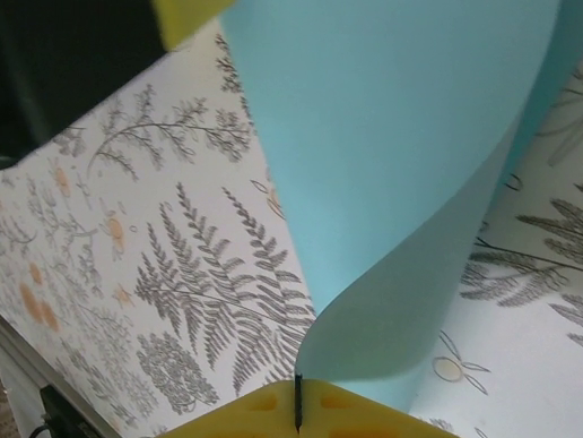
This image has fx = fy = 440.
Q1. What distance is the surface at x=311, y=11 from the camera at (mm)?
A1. Somewhere near 118 mm.

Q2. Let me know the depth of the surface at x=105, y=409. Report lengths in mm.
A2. I'd estimate 346 mm.

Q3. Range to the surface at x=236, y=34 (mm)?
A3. Its depth is about 139 mm.

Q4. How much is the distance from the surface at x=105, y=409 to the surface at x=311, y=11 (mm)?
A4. They're about 344 mm apart.

